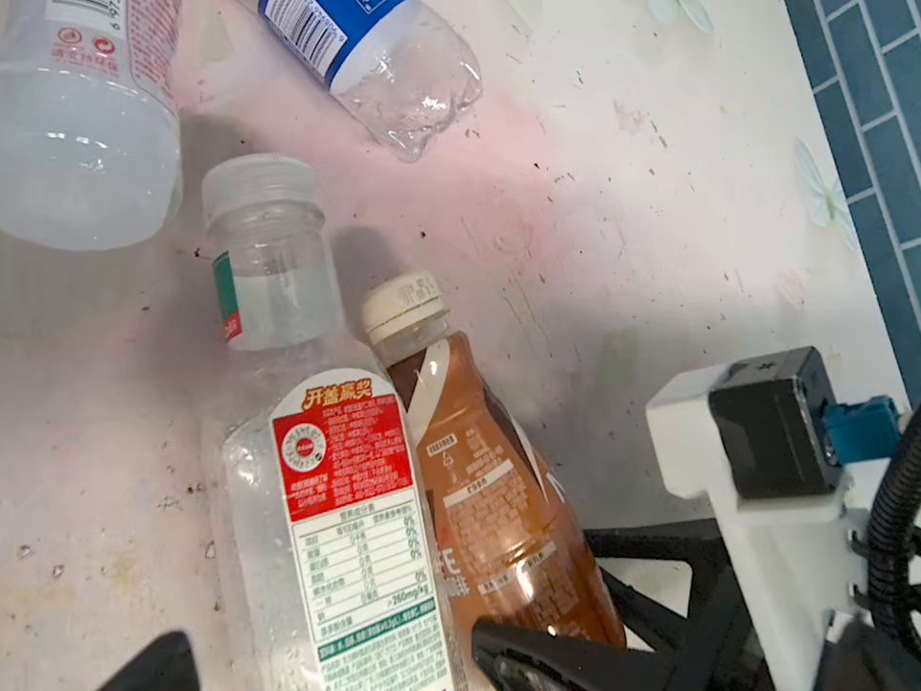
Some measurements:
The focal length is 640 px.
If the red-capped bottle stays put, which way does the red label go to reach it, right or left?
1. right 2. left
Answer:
2
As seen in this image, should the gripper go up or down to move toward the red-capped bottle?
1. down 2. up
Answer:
2
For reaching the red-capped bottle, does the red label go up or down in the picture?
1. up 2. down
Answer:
1
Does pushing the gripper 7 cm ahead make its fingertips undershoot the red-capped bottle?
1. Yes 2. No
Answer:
1
